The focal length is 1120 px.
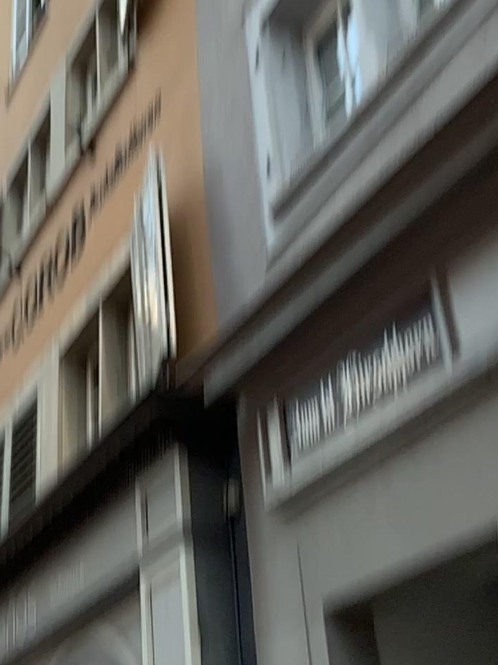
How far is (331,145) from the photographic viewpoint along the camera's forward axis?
14.8ft

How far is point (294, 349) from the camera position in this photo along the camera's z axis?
177 inches

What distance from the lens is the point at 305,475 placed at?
4439 millimetres

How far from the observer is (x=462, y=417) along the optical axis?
3.64 meters

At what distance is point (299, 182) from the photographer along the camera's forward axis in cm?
477

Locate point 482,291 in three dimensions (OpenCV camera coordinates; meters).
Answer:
(0.72, -0.13, 3.54)

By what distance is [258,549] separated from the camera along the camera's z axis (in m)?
4.83

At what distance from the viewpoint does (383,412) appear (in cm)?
396

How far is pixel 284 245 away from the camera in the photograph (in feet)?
15.4

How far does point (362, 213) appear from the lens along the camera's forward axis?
3640 millimetres
